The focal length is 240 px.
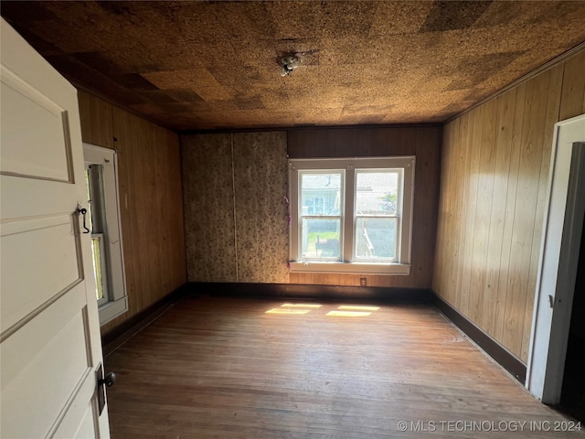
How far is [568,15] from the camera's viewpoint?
124cm

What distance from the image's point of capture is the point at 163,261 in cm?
321

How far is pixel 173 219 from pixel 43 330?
2.97 m

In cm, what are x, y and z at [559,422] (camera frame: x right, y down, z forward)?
(172, 131, 156)

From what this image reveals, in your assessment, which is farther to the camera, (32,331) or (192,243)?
(192,243)

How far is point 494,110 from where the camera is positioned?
2.22m

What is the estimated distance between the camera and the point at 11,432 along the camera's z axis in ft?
1.76

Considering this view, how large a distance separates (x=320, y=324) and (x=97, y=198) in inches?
104

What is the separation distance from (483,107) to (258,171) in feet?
8.67

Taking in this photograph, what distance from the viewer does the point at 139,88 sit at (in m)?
2.10

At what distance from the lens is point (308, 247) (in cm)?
361

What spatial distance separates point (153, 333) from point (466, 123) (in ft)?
13.5

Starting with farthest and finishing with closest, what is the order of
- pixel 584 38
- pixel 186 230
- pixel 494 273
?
pixel 186 230 → pixel 494 273 → pixel 584 38

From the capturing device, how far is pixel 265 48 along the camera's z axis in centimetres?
152

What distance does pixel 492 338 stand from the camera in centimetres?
221

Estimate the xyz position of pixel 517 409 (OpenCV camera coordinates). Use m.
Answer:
(1.55, 1.30, 1.67)

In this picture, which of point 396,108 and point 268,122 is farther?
point 268,122

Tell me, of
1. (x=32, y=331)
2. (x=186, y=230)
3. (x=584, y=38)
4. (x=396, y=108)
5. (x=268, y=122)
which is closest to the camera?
(x=32, y=331)

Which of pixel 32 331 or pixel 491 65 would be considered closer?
pixel 32 331

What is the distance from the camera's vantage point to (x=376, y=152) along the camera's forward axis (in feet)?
10.8

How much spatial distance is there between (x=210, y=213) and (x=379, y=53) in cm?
291

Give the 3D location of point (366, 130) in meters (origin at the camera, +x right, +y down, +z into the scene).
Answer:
(1.00, -1.21, 3.29)

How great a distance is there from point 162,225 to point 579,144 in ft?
12.8
